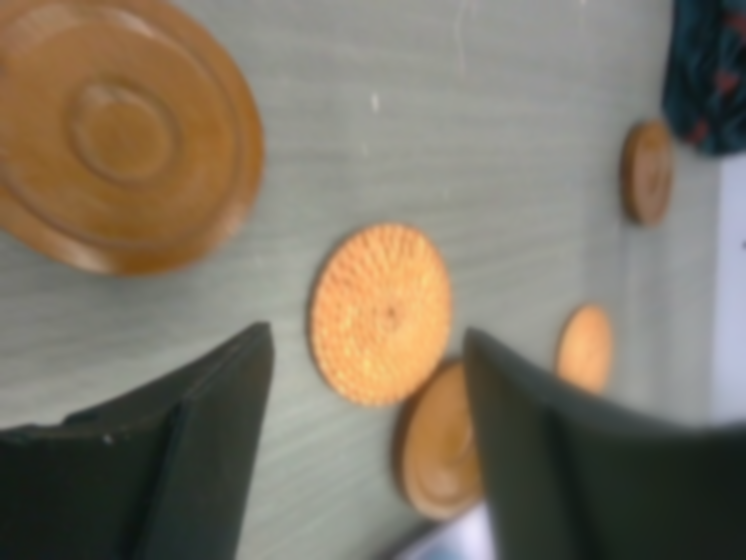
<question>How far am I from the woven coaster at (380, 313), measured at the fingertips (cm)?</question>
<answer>11.6 centimeters.</answer>
